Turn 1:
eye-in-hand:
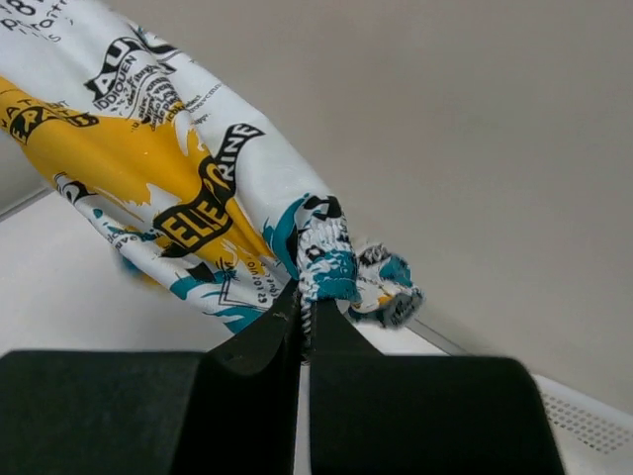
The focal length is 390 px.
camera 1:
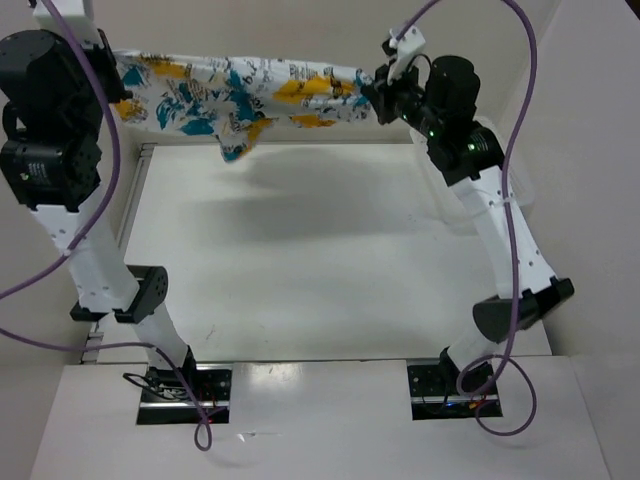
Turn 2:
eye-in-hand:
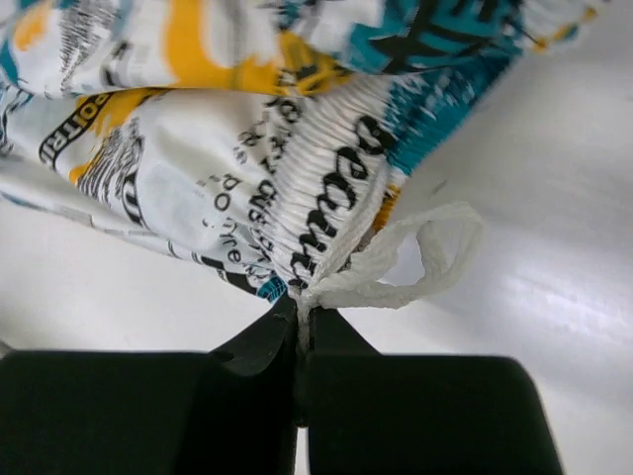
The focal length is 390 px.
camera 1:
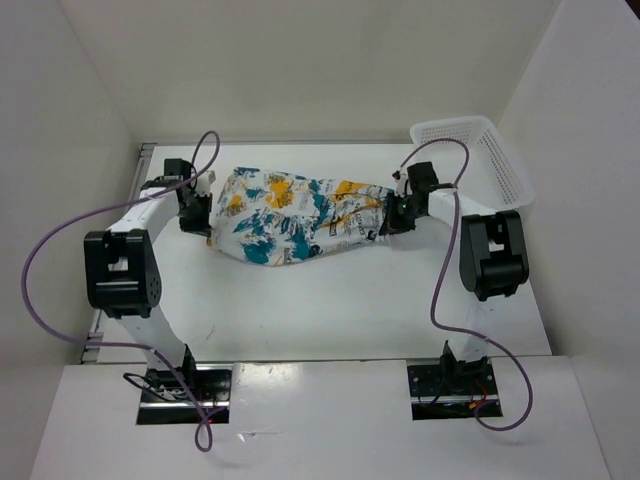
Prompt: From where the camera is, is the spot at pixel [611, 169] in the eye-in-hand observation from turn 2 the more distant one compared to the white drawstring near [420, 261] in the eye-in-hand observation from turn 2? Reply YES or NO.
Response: NO.

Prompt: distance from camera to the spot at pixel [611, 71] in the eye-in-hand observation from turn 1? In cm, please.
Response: That's 30.9 centimetres.

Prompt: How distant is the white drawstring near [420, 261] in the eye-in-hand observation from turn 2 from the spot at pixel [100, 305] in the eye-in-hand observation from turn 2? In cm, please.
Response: Around 27.9 centimetres, point to point.

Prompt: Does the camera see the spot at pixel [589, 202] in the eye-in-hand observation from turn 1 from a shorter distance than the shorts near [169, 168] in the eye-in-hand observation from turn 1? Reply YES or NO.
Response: NO.

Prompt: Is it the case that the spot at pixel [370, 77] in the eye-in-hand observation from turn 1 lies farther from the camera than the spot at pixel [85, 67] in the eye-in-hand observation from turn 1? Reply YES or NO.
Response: YES.

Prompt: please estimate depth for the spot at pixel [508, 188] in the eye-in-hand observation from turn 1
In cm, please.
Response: The camera is 42.3 centimetres from the spot at pixel [508, 188] in the eye-in-hand observation from turn 1.

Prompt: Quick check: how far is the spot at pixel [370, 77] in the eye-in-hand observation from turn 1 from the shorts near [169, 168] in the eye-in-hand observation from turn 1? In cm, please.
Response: It's about 33.5 centimetres.

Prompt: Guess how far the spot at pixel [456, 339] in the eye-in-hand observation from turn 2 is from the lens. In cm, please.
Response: 19.6 centimetres.

